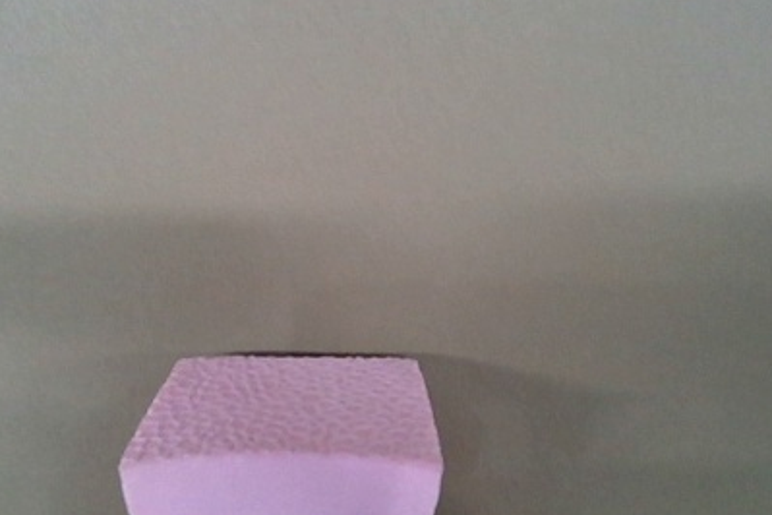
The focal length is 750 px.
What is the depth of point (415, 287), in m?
0.191
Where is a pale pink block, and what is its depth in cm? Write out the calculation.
Position in the image: (262, 457)
Endpoints: (125, 454), (442, 465)
Span in pixels = √((442 - 125)² + (465 - 454)²) = 317 px
Physical span ≈ 5.9 cm
Distance from the camera = focal length × physical span / span in pixels = 750 × 5.9 / 317 = 14.0 cm
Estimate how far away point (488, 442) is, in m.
0.203
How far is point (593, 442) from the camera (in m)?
0.200
